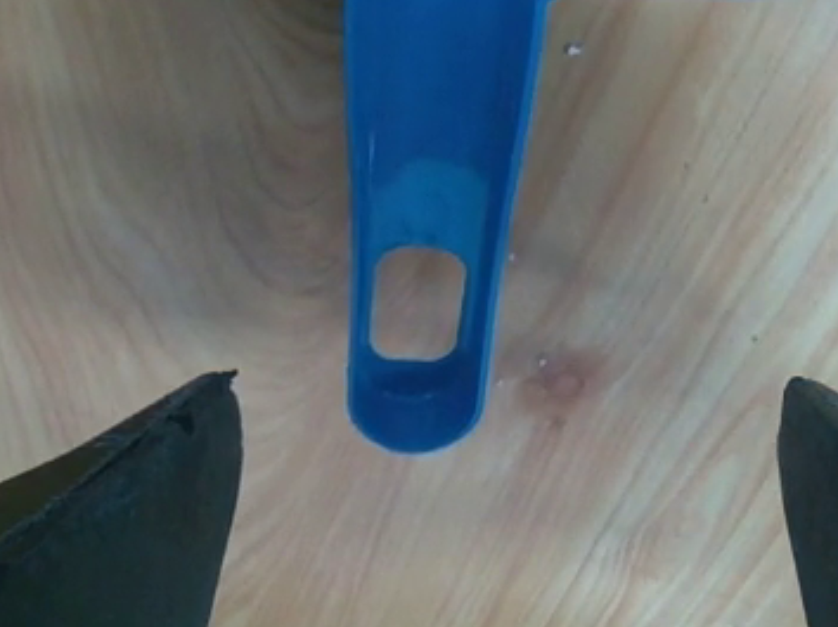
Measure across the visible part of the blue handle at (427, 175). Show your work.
Actual size: about 2.0 cm
Endpoints: (351, 175), (514, 175)
Apparent size = 514 - 351 = 163 px
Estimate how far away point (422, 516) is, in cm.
19.6
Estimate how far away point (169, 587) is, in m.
0.12
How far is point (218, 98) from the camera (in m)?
0.14
